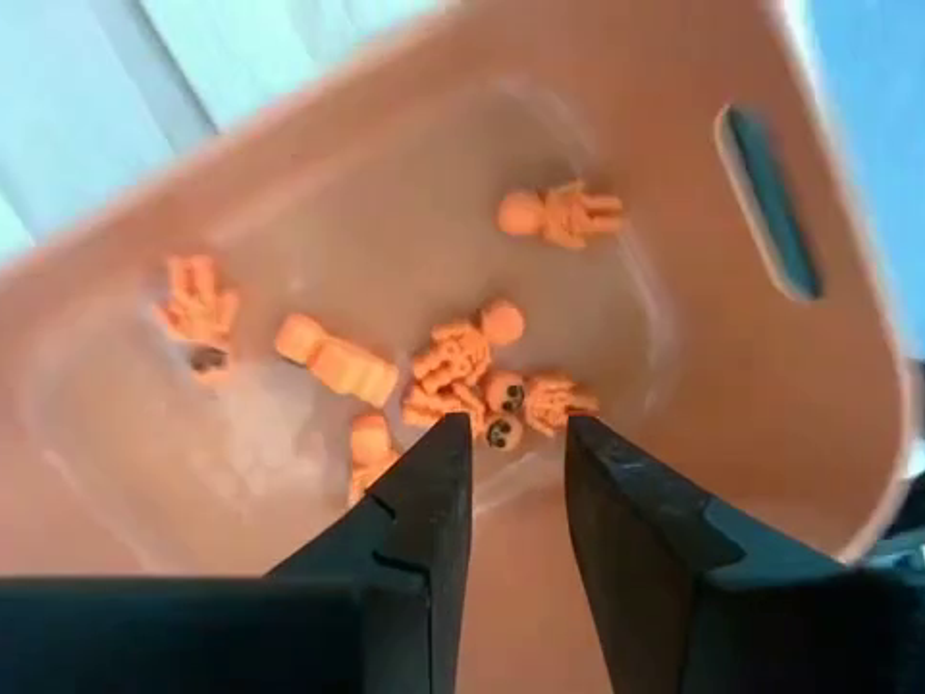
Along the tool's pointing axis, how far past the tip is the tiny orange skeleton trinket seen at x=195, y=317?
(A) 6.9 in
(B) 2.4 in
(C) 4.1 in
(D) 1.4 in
B
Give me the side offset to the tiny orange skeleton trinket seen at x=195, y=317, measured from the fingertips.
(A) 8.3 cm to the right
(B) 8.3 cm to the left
B
